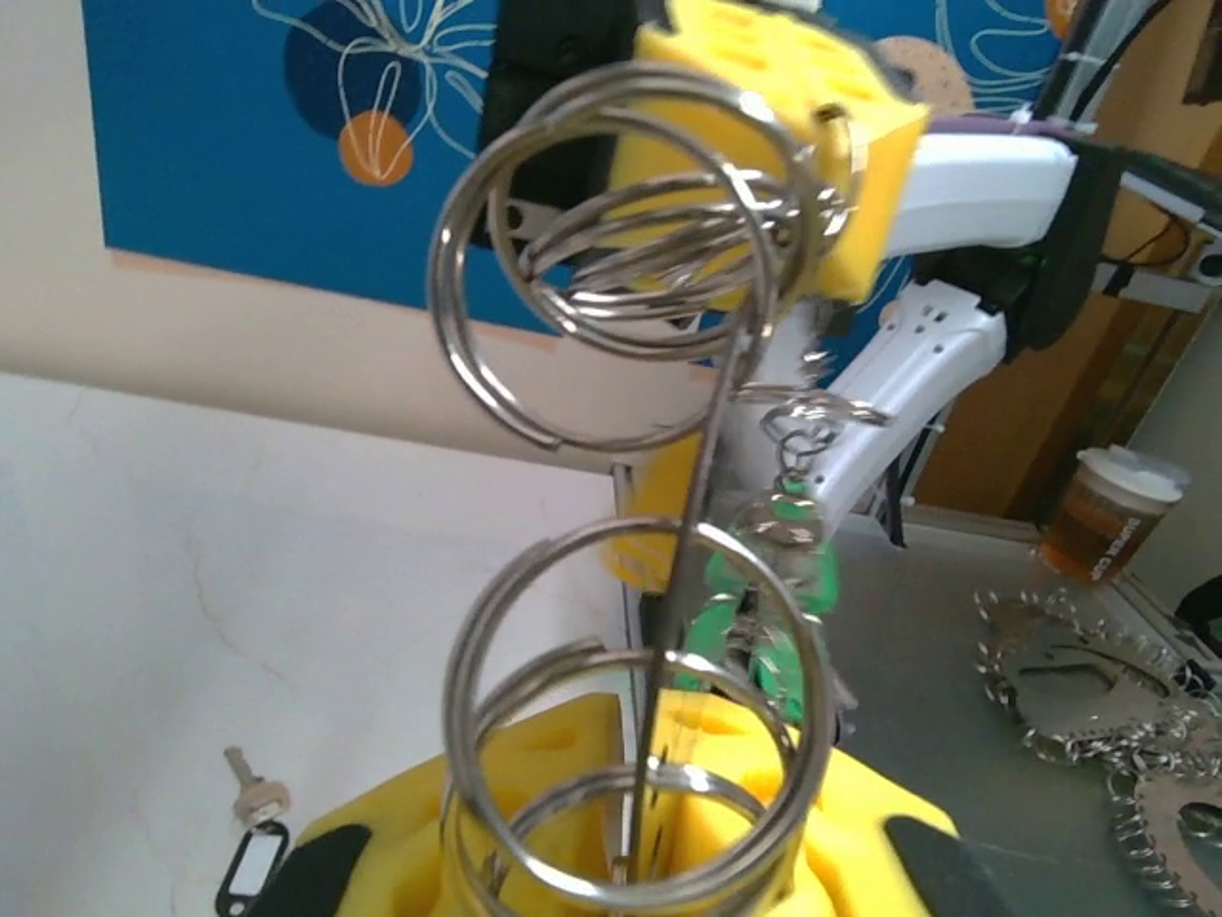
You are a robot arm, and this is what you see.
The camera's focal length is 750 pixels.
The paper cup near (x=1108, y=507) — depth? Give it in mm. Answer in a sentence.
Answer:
The paper cup near (x=1108, y=507) lies at roughly 734 millimeters from the camera.
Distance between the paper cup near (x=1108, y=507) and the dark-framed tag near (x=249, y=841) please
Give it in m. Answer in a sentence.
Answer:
The actual distance between the paper cup near (x=1108, y=507) and the dark-framed tag near (x=249, y=841) is close to 0.776 meters.
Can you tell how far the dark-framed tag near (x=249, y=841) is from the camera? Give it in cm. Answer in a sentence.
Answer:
The dark-framed tag near (x=249, y=841) appears at a camera distance of 36.7 centimeters.
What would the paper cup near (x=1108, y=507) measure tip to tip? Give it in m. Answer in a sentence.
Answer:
In real life, the paper cup near (x=1108, y=507) is about 0.137 meters long.
